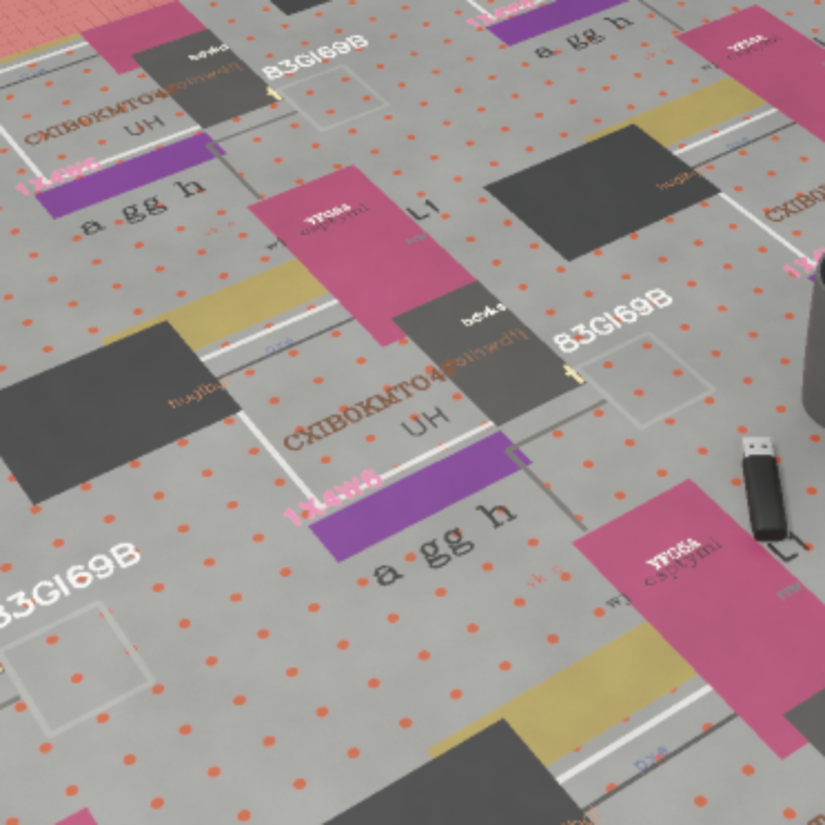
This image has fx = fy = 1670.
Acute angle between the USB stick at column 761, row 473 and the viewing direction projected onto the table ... 5 deg
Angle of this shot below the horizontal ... 44 deg
